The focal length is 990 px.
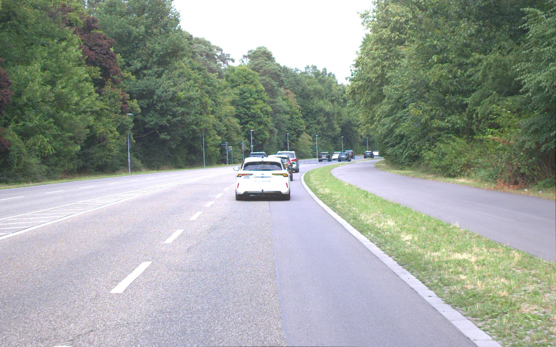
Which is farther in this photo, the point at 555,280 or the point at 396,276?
the point at 396,276

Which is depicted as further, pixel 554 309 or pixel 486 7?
pixel 486 7

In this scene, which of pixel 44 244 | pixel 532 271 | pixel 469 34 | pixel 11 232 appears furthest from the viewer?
pixel 469 34

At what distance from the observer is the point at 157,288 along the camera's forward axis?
1111 centimetres

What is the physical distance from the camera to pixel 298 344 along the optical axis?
7.86 meters

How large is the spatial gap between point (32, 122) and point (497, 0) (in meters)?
33.3

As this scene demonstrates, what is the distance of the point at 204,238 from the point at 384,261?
4.32m

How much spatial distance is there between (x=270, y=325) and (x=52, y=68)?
63.4 meters

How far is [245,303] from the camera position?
10.1 m

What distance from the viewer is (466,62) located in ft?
150

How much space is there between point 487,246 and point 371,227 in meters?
4.38

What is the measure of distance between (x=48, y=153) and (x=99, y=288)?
55.5 metres

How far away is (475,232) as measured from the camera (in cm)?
1755

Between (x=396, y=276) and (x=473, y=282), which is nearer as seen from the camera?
(x=473, y=282)

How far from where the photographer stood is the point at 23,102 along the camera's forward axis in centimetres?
7077

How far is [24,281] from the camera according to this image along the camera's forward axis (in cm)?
1172

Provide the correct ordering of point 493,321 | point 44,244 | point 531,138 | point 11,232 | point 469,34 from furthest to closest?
1. point 469,34
2. point 531,138
3. point 11,232
4. point 44,244
5. point 493,321

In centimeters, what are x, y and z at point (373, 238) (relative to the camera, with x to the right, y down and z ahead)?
(172, 119, 1748)

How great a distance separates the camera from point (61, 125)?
6672cm

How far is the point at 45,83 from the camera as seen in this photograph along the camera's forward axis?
63.8 m

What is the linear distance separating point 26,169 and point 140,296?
52150 mm

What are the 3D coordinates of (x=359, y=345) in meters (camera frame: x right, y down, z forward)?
(0.66, 1.38, 7.86)

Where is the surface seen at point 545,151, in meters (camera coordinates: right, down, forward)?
(8.31, -0.55, 30.62)
